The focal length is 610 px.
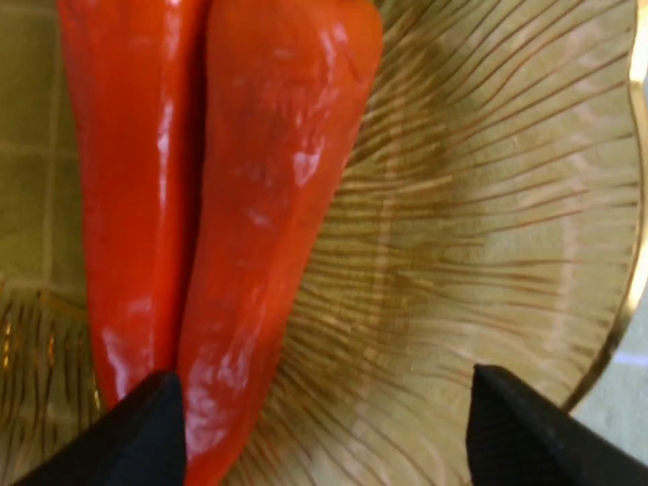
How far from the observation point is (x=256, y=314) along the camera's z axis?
0.140 meters

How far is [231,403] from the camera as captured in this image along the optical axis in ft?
0.472

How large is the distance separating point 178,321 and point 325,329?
0.040m

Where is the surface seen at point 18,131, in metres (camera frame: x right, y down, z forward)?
(-0.086, -0.031, 0.171)

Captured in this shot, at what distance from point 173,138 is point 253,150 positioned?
0.064 feet

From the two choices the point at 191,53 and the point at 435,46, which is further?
the point at 435,46

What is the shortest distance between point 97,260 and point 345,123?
2.62 inches

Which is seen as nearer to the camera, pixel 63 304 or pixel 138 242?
pixel 138 242

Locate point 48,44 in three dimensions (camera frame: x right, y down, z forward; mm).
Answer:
(-76, -55, 169)

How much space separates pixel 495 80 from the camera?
15.0 cm

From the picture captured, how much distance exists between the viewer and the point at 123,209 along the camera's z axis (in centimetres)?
14.0

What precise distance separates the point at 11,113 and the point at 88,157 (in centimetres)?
4.8

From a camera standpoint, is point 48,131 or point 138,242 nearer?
point 138,242

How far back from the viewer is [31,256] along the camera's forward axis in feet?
0.567

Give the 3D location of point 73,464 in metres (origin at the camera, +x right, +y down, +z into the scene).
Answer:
(-0.034, 0.030, 0.081)

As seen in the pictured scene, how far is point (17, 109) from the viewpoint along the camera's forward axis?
0.171 meters

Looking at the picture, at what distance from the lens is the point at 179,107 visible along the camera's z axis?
13.5 centimetres

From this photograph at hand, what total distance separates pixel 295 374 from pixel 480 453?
0.066 meters

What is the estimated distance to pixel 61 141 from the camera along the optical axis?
169 millimetres

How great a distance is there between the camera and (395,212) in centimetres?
16.1

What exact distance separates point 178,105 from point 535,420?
96 mm
